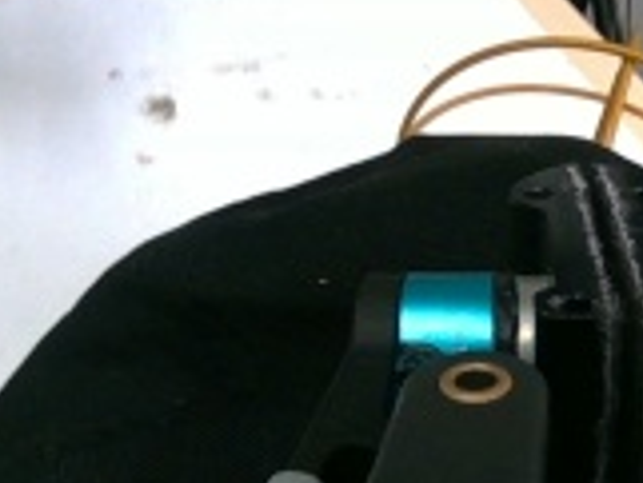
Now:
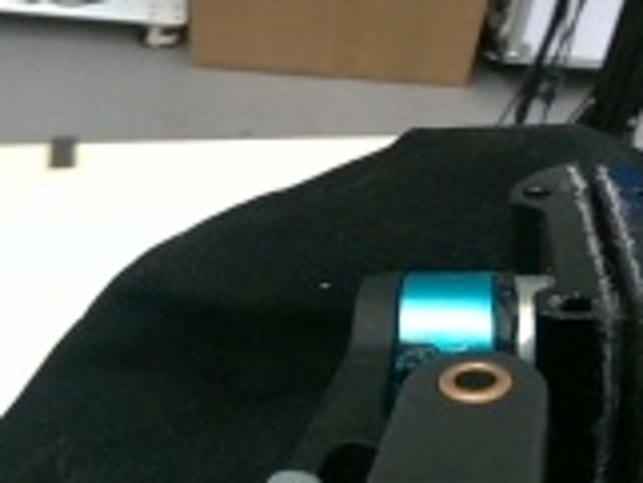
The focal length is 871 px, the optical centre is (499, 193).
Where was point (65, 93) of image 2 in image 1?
out of view
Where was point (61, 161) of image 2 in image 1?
out of view
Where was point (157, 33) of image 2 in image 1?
out of view
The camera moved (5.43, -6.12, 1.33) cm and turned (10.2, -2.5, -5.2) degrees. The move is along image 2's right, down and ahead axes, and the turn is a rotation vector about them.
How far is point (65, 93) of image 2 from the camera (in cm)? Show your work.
In image 1: out of view, so can't triangulate
Estimated depth ≈ 201.8 cm
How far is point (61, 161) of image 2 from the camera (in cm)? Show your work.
In image 1: out of view, so can't triangulate
Estimated depth ≈ 75.1 cm
